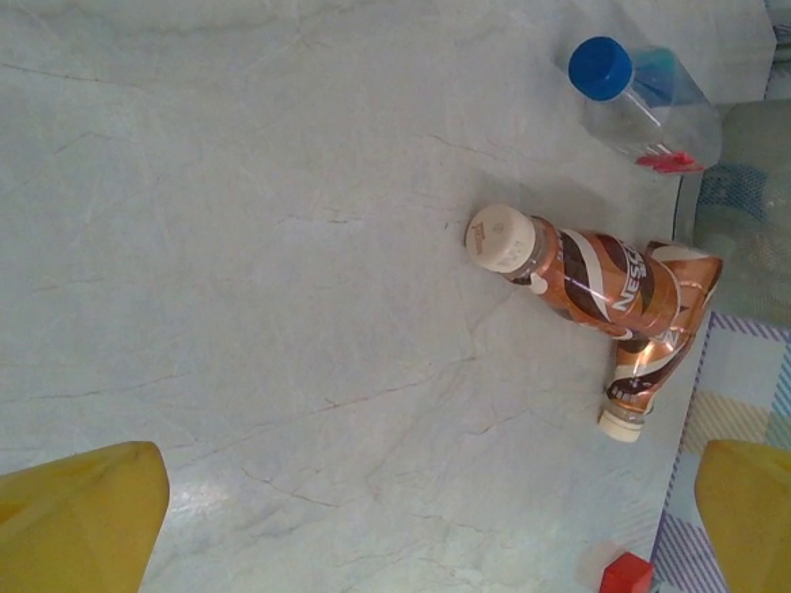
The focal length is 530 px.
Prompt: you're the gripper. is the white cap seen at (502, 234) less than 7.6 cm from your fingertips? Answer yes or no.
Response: No.

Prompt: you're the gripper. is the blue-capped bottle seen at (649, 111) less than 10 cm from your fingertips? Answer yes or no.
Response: No.

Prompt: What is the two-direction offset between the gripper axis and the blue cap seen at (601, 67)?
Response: Right 9.3 cm and up 4.5 cm.

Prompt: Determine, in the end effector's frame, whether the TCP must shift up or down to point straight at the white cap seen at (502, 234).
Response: Down.

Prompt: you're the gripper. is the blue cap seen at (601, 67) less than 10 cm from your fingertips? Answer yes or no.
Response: No.

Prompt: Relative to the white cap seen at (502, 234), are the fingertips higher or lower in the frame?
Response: Lower.

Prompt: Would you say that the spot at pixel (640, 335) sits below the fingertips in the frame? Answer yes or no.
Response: No.

